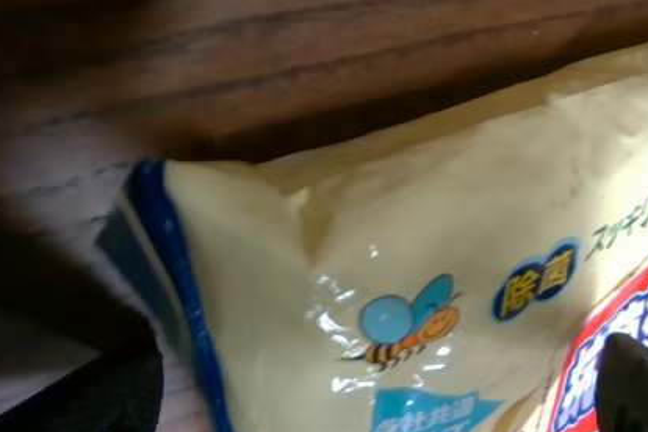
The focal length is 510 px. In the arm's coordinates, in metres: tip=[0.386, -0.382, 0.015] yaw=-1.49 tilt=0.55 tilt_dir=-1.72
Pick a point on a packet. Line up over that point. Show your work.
Packet: at (392, 279)
Where the gripper would land: (362, 361)
Offset right in the picture ≈ -0.001 m
Offset up in the picture ≈ 0.028 m
Picture right, in the arm's axes = (cos(yaw), sin(yaw)) = (cos(-1.49), sin(-1.49)) = (0.081, -0.997)
Picture up, in the arm's axes = (-sin(yaw), cos(yaw)) = (0.997, 0.081)
Move = offset right × picture right + offset up × picture up = -0.001 × (0.081, -0.997) + 0.028 × (0.997, 0.081) = (0.028, 0.003) m
Goal = tip + move = (0.386, -0.382) + (0.028, 0.003) = (0.414, -0.379) m
Distance to move = √(0.028² + 0.003²) = 0.028 m
Lined up already (within 0.02 m)? 0.028 ≥ 0.02, so no
